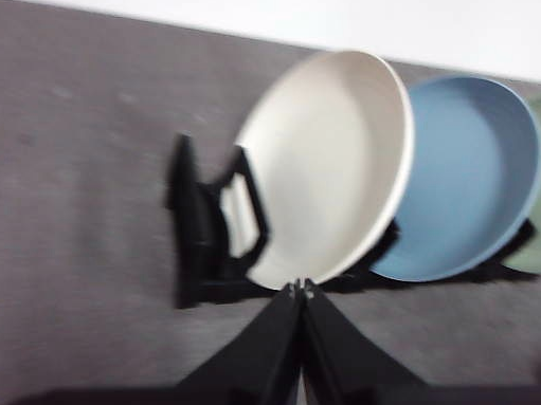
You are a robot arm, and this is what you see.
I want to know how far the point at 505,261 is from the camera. Somewhere near 49.4 centimetres.
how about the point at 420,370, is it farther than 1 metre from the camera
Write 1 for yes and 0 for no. 0
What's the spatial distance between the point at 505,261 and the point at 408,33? Close to 48.0 centimetres.
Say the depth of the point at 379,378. That's 8.0 centimetres.
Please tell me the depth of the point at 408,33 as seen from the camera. Roughly 81.7 centimetres.
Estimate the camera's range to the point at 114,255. Roughly 40.2 centimetres.
